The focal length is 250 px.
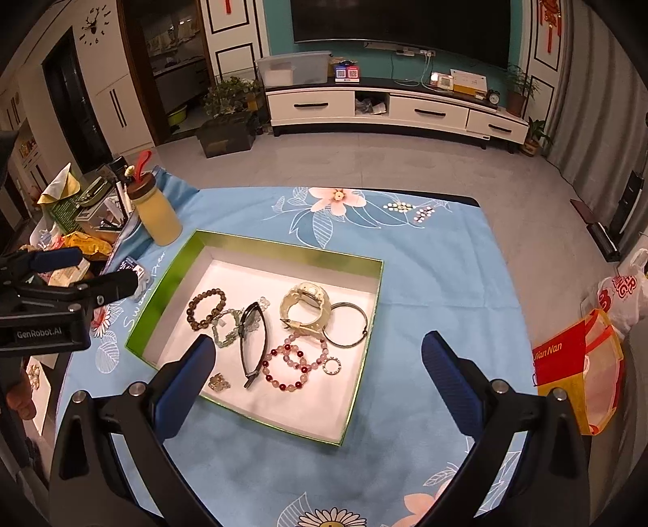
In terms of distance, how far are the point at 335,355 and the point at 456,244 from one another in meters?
0.280

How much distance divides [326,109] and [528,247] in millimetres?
1523

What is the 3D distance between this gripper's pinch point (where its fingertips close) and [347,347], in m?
0.179

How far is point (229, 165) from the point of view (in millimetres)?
1510

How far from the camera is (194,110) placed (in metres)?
2.688

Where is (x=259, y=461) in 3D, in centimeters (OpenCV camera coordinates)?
(-6.9, 22.5, 21.2)

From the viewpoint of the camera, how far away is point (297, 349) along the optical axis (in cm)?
29.7

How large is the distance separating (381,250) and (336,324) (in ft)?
0.480

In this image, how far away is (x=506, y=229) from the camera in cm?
103.1

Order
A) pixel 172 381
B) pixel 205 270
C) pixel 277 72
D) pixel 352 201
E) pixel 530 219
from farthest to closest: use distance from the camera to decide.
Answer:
pixel 277 72
pixel 530 219
pixel 352 201
pixel 205 270
pixel 172 381

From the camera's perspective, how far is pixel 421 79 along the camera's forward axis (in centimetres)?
142.3

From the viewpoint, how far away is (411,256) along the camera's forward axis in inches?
14.86

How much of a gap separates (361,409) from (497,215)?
132.5 cm

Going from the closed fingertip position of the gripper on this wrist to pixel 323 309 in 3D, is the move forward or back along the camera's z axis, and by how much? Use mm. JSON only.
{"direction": "forward", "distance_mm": 162}

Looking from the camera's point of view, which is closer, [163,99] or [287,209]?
[287,209]

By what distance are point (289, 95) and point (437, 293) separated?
1.642 m

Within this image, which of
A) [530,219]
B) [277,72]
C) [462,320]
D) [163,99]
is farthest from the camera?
[163,99]

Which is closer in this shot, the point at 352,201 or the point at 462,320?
the point at 462,320

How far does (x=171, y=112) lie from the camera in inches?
89.34

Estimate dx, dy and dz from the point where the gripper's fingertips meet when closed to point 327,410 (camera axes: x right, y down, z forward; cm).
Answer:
(0.7, 13.1, 11.9)

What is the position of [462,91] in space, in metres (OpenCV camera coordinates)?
(1.106, -1.338, 1.357)

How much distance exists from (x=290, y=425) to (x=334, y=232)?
304 millimetres

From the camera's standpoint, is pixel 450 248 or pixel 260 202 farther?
pixel 260 202

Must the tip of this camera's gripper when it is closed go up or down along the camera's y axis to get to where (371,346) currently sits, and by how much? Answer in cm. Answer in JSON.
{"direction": "down", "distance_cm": 6.6}

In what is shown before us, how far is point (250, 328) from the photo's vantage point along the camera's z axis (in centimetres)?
31.9

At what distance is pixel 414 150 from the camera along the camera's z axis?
148.9 cm

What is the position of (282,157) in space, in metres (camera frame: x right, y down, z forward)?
(-0.246, -0.686, 1.496)
